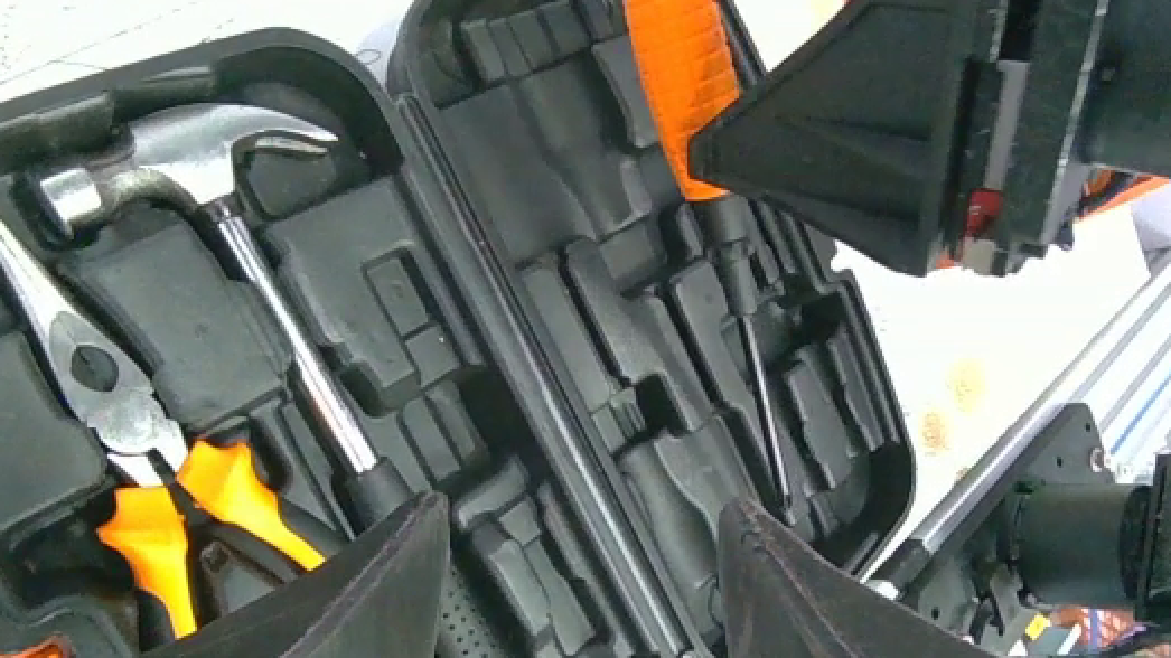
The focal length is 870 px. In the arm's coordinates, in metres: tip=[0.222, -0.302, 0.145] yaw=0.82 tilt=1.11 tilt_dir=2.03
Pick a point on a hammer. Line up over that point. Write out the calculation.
Hammer: pixel (218, 160)
Where the gripper would land: (341, 511)
Offset right in the picture ~ -0.039 m
Offset up in the picture ~ 0.091 m
Picture right, in the arm's axes = (cos(yaw), sin(yaw)) = (cos(0.82), sin(0.82)) = (0.682, 0.731)
Picture up, in the arm's axes = (-sin(yaw), cos(yaw)) = (-0.731, 0.682)
Move = offset right * picture right + offset up * picture up = -0.039 * (0.682, 0.731) + 0.091 * (-0.731, 0.682) = (-0.093, 0.034) m
Goal = tip + move = (0.222, -0.302) + (-0.093, 0.034) = (0.129, -0.268) m
Length of the move = sqrt((-0.093)**2 + 0.034**2) = 0.099 m
Lined up before the move (within 0.02 m)? 0.099 >= 0.02, so no
